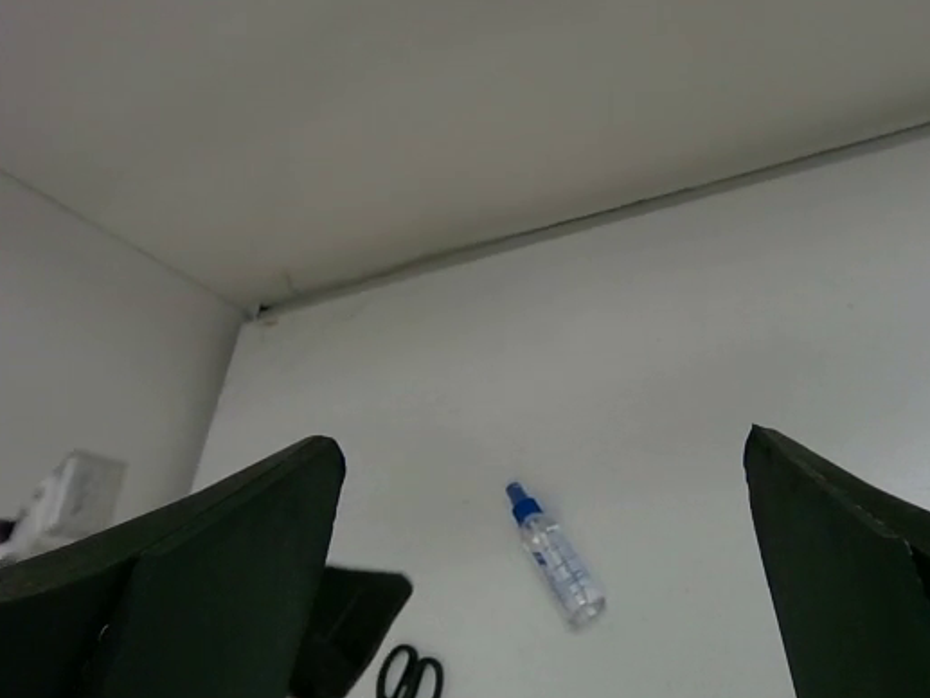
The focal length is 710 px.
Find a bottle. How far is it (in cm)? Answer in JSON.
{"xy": [581, 598], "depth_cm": 53.1}
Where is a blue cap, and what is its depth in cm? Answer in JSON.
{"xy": [524, 504], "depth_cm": 57.9}
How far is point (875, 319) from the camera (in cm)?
53.7
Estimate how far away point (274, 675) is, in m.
0.115
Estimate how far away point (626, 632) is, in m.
0.516
